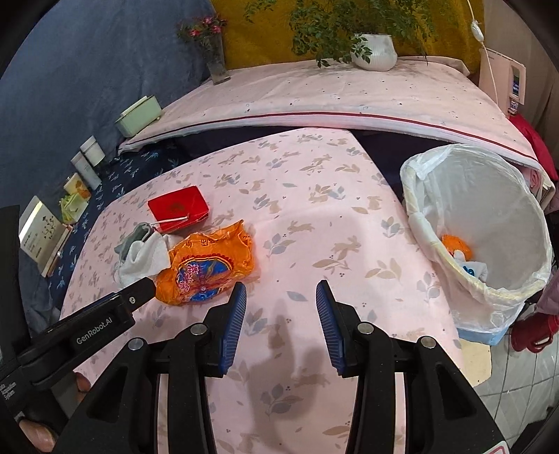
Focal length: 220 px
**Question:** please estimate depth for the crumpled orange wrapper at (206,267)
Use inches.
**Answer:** Its depth is about 9 inches.

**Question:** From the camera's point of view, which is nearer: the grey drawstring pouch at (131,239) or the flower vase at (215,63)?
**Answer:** That would be the grey drawstring pouch.

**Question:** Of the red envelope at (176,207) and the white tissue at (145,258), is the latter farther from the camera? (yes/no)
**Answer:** no

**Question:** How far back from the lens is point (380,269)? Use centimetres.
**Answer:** Roughly 18 centimetres from the viewpoint.

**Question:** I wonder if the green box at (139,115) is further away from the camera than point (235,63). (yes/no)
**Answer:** no

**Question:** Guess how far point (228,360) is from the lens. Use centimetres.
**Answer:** Roughly 7 centimetres from the viewpoint.

